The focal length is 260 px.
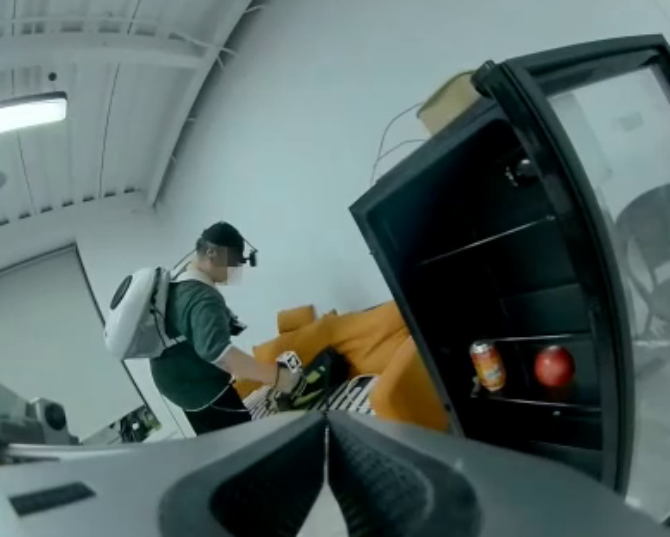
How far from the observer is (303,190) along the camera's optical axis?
1.485 metres

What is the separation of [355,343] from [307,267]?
575 mm

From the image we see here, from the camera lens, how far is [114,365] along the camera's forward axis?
6.445 ft

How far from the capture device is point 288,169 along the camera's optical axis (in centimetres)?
150.7

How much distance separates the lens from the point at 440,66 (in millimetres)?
893

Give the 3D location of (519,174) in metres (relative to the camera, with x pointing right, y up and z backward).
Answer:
(0.248, 0.129, -0.302)

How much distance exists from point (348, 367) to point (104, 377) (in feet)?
7.919

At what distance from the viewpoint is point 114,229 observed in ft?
7.580

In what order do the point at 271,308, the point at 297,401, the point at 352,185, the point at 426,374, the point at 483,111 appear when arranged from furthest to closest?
the point at 271,308 > the point at 352,185 > the point at 297,401 > the point at 426,374 > the point at 483,111

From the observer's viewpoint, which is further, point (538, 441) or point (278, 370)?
point (278, 370)

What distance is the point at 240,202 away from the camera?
1837 mm

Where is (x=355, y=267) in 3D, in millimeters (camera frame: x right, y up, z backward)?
(114, 5, -1420)

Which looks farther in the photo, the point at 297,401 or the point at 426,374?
the point at 297,401

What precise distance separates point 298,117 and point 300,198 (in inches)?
18.46

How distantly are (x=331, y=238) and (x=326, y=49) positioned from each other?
3.394ft

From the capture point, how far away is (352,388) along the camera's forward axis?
45.73 inches

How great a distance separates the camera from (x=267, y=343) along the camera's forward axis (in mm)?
1821

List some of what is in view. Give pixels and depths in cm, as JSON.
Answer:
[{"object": "can", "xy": [488, 364], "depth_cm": 49.7}]
